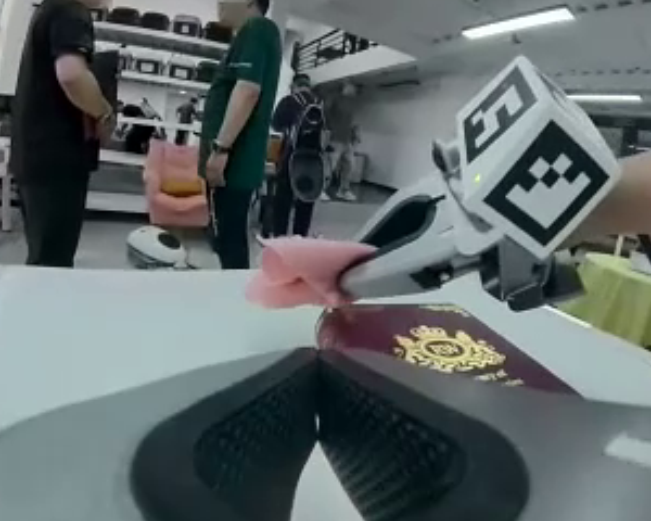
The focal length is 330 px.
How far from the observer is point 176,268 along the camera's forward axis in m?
2.125

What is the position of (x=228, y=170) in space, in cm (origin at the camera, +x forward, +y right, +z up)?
(132.4, -41.6, 37.8)

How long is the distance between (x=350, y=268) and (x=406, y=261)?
5.1 cm

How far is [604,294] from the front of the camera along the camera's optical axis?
112.4cm

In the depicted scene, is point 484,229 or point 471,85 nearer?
point 484,229

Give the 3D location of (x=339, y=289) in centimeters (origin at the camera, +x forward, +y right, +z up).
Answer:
(25.8, 1.1, -2.3)

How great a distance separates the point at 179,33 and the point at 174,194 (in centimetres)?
164.3

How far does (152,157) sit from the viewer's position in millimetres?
2542

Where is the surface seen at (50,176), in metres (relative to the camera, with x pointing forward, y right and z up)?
(0.891, -0.945, 0.245)

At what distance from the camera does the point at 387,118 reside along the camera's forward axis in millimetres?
5590

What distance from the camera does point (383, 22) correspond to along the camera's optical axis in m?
3.663

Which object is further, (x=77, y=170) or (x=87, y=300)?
(x=77, y=170)

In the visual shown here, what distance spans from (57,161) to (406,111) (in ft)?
18.290

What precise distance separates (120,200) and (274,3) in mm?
2921

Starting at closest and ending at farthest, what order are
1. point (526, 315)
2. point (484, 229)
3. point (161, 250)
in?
point (484, 229), point (526, 315), point (161, 250)

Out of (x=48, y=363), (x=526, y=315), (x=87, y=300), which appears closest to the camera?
(x=48, y=363)

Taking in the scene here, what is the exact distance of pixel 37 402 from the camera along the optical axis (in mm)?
186

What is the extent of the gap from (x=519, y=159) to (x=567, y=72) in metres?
6.094

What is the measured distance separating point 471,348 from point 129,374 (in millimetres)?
290

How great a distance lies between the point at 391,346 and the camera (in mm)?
272

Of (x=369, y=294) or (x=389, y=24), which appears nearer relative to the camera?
(x=369, y=294)

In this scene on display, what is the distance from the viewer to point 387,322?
0.306 meters

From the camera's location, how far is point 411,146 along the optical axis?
5425 millimetres
